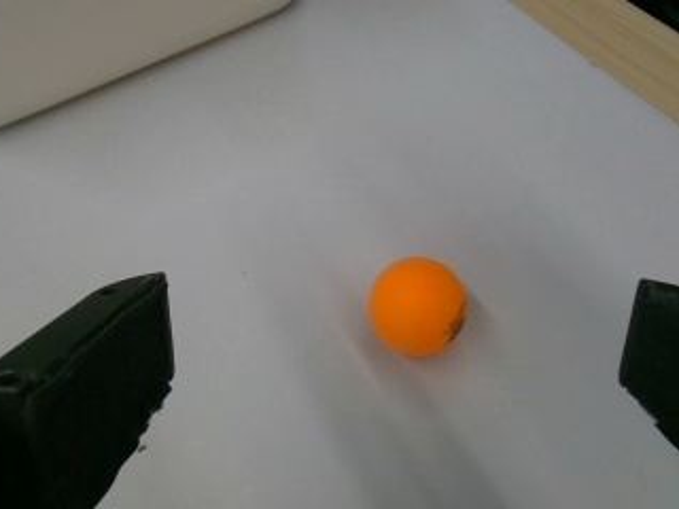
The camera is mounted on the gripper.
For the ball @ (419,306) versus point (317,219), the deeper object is point (317,219).
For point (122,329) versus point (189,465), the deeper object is point (189,465).
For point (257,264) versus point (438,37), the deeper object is point (438,37).
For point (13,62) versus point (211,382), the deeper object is point (13,62).
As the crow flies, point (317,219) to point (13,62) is 0.176 m.
